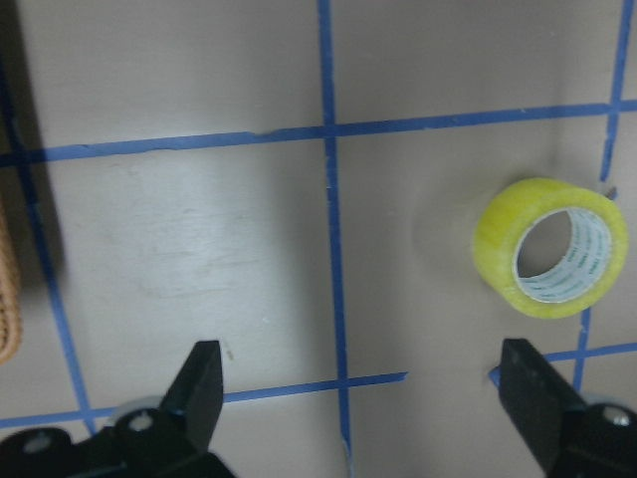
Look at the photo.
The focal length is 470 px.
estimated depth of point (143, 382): 42 cm
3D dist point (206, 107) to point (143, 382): 25 cm
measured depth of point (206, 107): 35 cm
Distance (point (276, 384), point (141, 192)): 21 cm
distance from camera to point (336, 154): 37 cm
